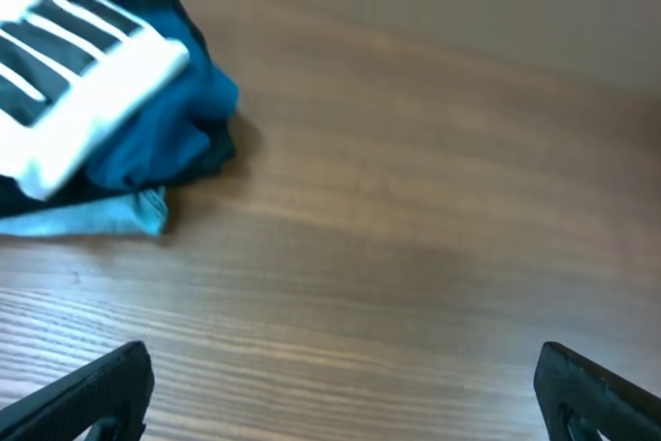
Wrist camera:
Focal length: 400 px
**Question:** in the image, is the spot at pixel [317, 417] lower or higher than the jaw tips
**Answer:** The spot at pixel [317, 417] is lower in the image.

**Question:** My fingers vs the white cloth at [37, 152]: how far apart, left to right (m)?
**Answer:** Around 0.234 m left.

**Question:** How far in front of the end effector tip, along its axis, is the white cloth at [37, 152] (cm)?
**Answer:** Roughly 21.9 cm.

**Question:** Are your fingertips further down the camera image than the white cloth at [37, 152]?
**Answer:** Yes.

